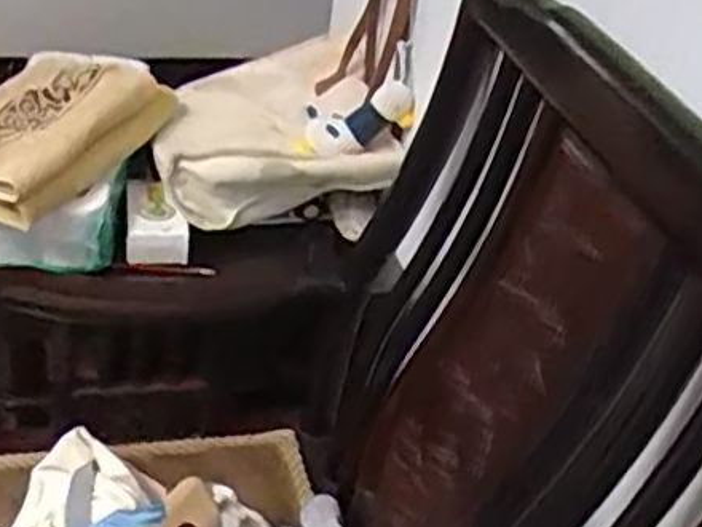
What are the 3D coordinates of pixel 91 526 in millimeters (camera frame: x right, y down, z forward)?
(-290, 294, 1051)

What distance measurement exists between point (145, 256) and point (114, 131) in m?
0.167

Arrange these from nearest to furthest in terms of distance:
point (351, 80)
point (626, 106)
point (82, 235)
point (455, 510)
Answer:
point (626, 106), point (455, 510), point (82, 235), point (351, 80)

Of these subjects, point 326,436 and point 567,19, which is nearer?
point 567,19

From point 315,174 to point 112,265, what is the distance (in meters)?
0.297

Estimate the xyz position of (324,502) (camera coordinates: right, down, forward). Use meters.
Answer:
(-0.034, 0.305, 1.220)

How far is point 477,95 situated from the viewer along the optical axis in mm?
1051

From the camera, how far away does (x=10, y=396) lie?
130.2 centimetres

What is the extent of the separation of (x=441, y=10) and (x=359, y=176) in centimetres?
24.0

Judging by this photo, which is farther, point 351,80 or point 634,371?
point 351,80

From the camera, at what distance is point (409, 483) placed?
1.038m

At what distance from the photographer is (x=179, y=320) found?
1253 mm

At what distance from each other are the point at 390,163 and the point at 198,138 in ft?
1.041

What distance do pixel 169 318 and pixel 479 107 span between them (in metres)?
0.490

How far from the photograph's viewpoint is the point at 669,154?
71.1cm

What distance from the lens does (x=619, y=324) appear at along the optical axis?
2.575ft

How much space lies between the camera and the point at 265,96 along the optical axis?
1.486 metres

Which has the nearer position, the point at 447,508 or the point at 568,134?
the point at 568,134

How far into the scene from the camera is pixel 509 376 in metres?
0.908

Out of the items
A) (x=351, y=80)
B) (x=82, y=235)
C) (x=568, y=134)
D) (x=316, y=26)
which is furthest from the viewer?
(x=316, y=26)

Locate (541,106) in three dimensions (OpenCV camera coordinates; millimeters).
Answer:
(172, -143, 888)

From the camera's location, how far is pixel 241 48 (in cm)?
194.7

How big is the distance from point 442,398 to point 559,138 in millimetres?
307
